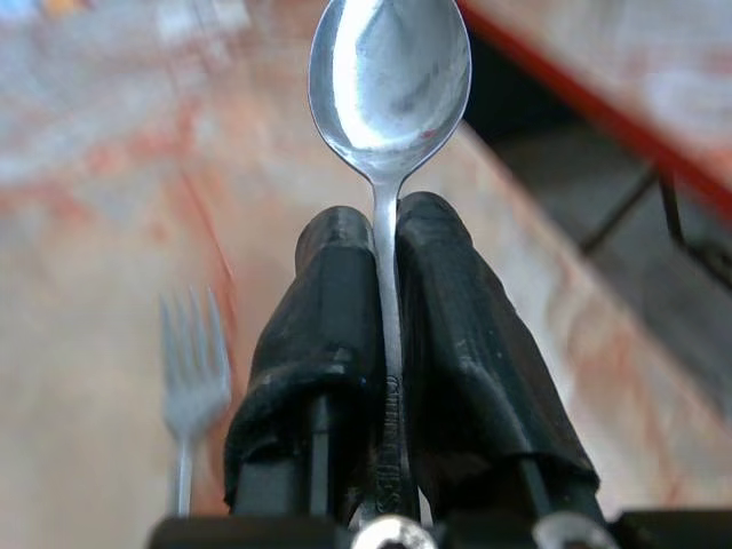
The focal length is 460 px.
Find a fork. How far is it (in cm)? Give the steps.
Position in the image: (195, 345)
Endpoints: (164, 402), (229, 400)
Size in pixels = √((229 − 164)² + (402 − 400)²) = 65 px
True size ≈ 2.2 cm
Depth = focal length × true size / size in pixels = 460 × 2.2 / 65 = 15.6 cm
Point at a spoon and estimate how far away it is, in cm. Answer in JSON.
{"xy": [390, 60], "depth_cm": 11.5}
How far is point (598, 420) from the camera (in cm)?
14.7
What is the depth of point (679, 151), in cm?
22.5
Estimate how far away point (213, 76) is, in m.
0.313
